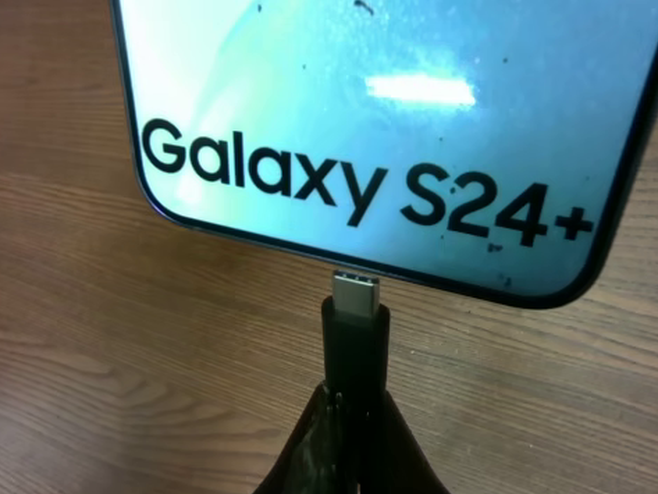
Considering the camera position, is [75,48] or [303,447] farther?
[75,48]

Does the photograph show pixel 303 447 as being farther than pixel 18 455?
No

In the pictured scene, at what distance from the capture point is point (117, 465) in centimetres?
41.7

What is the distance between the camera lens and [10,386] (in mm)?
484

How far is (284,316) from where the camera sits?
386mm

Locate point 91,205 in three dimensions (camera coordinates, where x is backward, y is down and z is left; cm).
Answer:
(-49.5, -4.4, 24.9)

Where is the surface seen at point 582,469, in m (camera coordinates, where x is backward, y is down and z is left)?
(-0.285, 0.148, -0.168)

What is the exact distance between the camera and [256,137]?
0.209 feet

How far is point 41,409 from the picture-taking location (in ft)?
1.519

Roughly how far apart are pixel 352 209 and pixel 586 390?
305mm

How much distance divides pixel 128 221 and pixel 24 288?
14.6 centimetres

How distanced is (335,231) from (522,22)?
0.114 feet

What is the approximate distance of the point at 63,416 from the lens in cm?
45.1

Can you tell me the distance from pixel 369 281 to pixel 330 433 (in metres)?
0.026

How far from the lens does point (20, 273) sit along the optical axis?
512 mm

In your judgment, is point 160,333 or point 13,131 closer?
point 160,333

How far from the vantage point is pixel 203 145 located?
0.067 metres
